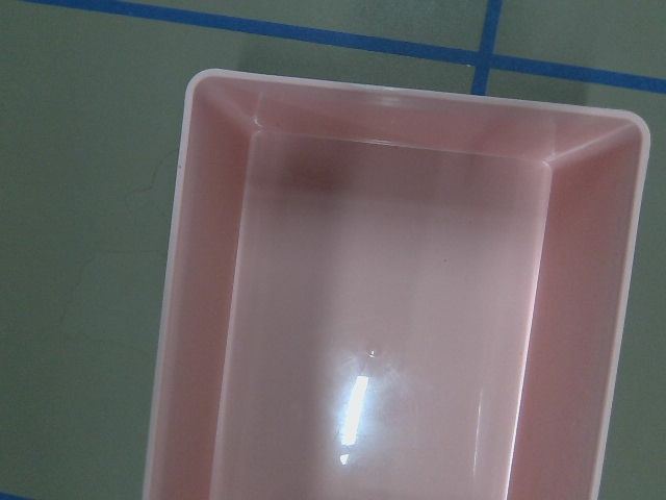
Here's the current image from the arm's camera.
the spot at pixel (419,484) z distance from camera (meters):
0.358
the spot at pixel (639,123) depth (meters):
0.245
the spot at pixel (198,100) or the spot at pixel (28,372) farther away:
spot at pixel (28,372)
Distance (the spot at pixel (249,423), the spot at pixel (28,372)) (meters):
0.182
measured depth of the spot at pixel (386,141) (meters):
0.348
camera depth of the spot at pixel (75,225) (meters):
0.373
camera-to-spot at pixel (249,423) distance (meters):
0.365
